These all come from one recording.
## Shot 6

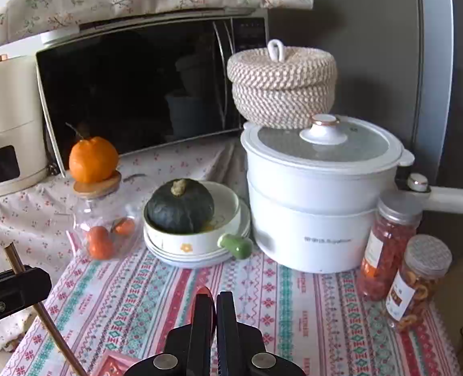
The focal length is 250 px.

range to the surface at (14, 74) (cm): 46.8
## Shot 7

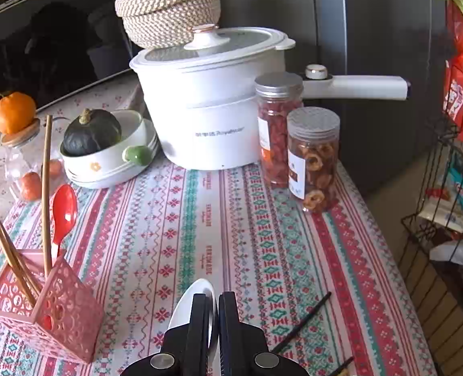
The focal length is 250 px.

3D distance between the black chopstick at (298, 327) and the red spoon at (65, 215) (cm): 23.6
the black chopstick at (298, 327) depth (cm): 25.4
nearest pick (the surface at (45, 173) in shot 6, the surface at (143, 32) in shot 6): surface at (143, 32) in shot 6
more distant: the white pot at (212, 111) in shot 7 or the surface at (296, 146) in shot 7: white pot at (212, 111) in shot 7
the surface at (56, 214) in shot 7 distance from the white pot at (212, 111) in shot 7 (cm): 23.8
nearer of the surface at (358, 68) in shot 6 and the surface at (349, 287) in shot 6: surface at (349, 287) in shot 6
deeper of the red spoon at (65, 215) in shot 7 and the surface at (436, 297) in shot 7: surface at (436, 297) in shot 7
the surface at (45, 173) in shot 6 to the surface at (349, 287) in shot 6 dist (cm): 66.2
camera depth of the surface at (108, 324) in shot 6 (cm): 35.1
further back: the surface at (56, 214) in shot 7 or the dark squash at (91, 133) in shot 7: dark squash at (91, 133) in shot 7
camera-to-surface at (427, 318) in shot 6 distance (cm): 32.6
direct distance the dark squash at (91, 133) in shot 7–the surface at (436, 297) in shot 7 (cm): 63.3
